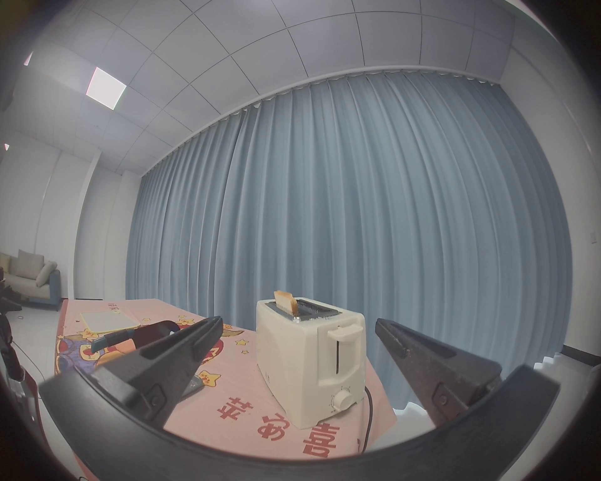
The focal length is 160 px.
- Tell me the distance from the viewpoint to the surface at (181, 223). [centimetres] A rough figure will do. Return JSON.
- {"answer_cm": 159}
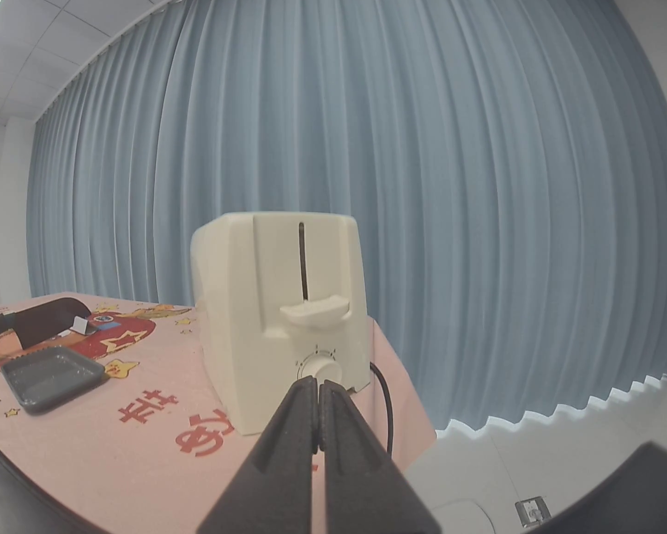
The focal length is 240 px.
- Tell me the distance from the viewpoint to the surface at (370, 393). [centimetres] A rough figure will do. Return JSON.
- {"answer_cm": 21}
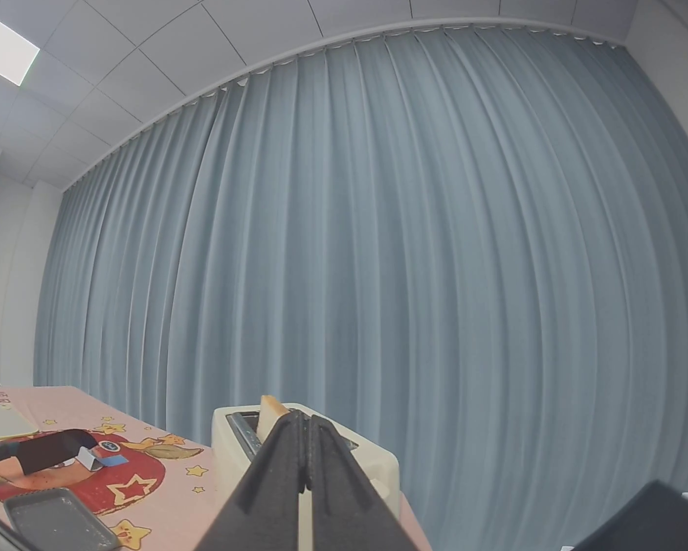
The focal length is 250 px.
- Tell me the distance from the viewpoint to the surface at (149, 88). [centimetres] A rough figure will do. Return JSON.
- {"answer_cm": 142}
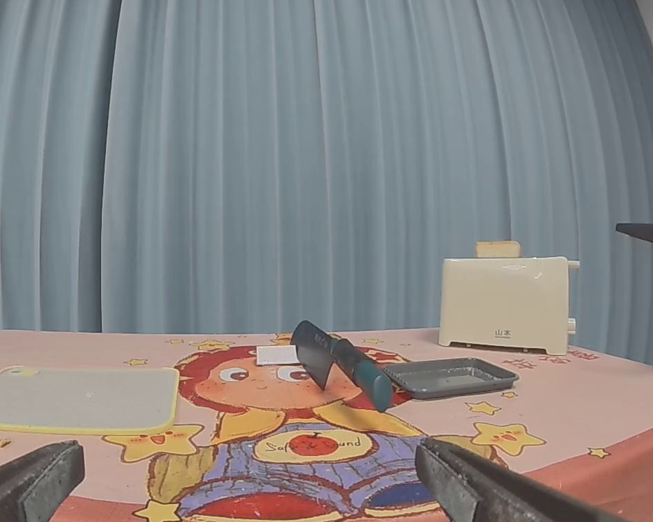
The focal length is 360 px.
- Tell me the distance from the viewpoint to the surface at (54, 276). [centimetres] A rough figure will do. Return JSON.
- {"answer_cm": 104}
